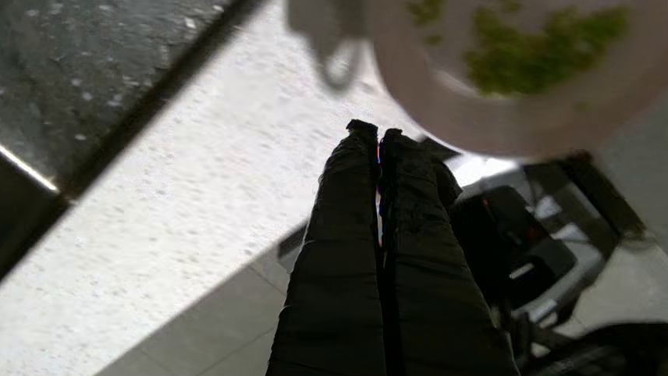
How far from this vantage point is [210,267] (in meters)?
0.319

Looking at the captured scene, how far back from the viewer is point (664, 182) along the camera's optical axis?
254mm

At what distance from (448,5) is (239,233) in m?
0.172

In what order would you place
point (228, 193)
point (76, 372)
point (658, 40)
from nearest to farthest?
point (658, 40) < point (228, 193) < point (76, 372)

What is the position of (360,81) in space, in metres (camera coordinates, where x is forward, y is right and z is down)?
(0.245, 0.013, -0.051)

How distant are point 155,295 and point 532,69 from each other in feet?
0.878

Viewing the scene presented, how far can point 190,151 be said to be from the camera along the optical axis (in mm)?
276

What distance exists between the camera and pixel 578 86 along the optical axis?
219 mm

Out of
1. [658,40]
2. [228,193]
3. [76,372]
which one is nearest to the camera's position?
[658,40]

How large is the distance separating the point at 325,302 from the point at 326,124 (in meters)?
0.181

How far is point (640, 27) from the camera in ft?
0.664

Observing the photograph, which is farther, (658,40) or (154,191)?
(154,191)

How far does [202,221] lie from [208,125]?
65 millimetres

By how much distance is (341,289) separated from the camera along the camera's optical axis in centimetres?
8.8

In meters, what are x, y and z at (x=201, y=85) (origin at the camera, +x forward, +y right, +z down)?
(0.255, -0.067, -0.052)

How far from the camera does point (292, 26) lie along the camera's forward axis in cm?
23.4

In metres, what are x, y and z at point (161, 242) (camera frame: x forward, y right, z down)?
(0.312, -0.106, 0.034)

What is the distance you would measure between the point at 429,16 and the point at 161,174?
169 mm

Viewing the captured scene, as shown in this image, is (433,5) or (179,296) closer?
(433,5)

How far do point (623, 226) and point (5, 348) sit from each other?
0.434m

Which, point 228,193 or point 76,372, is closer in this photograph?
point 228,193

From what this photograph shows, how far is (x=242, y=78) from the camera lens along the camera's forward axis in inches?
9.85

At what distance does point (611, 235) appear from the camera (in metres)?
0.273
